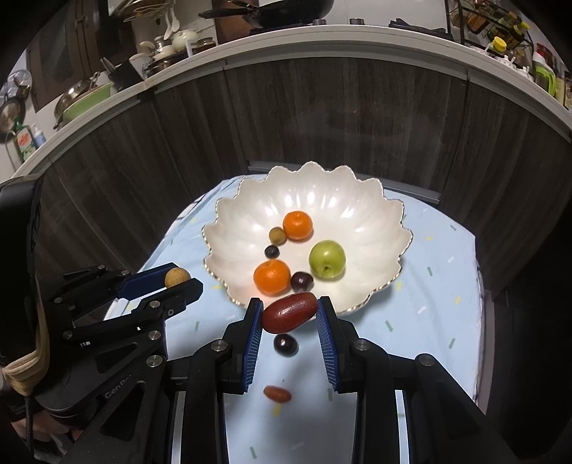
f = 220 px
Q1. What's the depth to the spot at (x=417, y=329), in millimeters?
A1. The depth is 229 mm.

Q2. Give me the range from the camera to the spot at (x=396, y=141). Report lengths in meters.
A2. That's 0.428 m.

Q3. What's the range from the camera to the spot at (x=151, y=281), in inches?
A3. 5.7 in.

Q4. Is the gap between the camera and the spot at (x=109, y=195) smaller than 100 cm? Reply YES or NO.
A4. YES.

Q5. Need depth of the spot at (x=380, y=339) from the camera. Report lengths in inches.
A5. Estimated at 9.1 in.

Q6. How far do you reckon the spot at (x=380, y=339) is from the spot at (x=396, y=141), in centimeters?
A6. approx 42.9 cm

